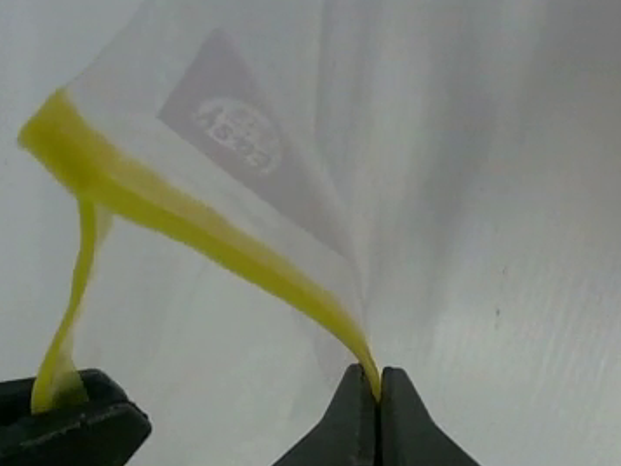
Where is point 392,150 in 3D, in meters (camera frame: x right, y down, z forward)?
(0.030, -0.030, 0.253)

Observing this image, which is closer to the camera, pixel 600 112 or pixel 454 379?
pixel 600 112

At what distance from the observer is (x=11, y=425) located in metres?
0.138

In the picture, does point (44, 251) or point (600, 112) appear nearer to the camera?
point (600, 112)

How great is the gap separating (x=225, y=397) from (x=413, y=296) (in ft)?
0.399

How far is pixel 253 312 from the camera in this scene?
12.19 inches

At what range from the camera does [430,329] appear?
0.260 m

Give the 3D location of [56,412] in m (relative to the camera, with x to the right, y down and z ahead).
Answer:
(-0.052, 0.037, 0.144)

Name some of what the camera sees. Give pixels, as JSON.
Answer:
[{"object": "zipper", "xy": [188, 223]}]

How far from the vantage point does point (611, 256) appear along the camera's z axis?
216 mm

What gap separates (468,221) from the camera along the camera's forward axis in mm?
242

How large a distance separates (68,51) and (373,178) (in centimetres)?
16.6

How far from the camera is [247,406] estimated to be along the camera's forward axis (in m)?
0.325

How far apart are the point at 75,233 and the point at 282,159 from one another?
5.64 inches

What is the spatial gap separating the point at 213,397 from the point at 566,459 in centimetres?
17.3

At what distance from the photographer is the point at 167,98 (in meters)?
0.302

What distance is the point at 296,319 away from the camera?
0.295 m

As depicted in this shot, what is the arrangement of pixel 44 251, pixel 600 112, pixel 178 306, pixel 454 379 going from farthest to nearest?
pixel 44 251
pixel 178 306
pixel 454 379
pixel 600 112
